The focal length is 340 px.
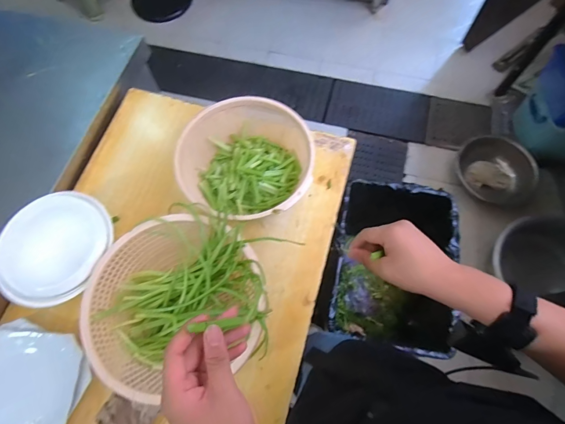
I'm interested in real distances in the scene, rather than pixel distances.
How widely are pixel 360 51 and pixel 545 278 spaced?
1.522 metres

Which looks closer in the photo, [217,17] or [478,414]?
[478,414]

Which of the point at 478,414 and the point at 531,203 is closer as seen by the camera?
the point at 478,414

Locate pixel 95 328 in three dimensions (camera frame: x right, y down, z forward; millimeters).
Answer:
(-322, 200, 582)

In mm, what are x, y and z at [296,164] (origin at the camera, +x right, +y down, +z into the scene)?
(32, -106, 753)

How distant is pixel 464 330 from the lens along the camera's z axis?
39.5 centimetres

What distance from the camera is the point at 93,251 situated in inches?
25.87

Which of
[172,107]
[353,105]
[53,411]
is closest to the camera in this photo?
[53,411]

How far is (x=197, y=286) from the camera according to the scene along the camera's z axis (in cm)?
60.7

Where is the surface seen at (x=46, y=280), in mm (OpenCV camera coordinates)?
(-441, 128, 631)

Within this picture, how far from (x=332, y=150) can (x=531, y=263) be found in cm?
111.6

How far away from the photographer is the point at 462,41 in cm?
186.8

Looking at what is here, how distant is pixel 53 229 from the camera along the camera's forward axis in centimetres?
65.1

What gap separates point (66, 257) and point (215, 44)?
171.4 centimetres

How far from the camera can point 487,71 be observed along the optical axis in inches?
74.25

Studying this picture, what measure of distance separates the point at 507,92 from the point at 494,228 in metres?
0.754

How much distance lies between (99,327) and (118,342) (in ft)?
0.155

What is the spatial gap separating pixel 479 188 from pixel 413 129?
17.03 inches

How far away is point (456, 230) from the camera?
89.3 cm

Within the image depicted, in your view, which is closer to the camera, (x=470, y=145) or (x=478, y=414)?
(x=478, y=414)

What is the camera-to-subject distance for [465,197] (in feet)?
5.108

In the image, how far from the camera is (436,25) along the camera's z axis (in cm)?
206.0

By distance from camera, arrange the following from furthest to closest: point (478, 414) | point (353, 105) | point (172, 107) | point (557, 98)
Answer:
point (353, 105), point (557, 98), point (172, 107), point (478, 414)
